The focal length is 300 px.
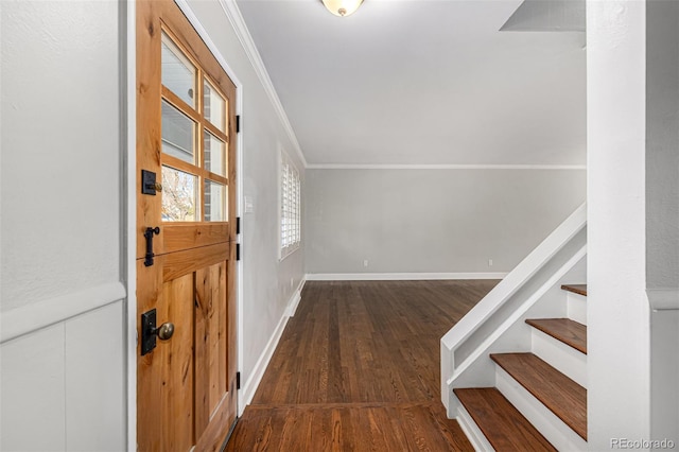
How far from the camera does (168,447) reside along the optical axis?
1.09 metres

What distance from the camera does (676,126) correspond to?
2.64 feet

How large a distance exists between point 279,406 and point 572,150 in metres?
6.40

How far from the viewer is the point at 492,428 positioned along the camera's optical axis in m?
1.46

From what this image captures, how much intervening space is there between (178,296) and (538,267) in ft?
6.33

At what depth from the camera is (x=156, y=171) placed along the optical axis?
1.00 metres

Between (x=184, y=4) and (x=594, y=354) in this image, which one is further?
(x=184, y=4)

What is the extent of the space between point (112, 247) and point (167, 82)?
653 mm

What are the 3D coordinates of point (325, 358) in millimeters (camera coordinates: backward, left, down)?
(-2666, 125, 1157)

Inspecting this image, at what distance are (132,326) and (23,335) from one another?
1.03ft

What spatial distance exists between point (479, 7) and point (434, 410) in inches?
97.8

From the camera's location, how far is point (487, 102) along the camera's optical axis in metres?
3.44

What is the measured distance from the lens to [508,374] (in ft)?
5.32

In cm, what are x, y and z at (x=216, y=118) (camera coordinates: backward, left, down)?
(-159, 64, -56)

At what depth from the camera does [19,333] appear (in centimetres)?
56

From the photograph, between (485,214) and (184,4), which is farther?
(485,214)

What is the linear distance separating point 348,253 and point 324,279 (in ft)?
2.50

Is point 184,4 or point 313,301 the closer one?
point 184,4

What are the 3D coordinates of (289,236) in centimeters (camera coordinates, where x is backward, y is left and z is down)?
(-411, 68, 14)

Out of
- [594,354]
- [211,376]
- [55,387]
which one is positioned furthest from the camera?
[211,376]

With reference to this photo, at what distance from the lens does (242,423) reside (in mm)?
1788

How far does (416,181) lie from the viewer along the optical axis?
650 centimetres

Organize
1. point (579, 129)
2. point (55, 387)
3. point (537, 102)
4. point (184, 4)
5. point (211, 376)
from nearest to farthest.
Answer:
point (55, 387)
point (184, 4)
point (211, 376)
point (537, 102)
point (579, 129)
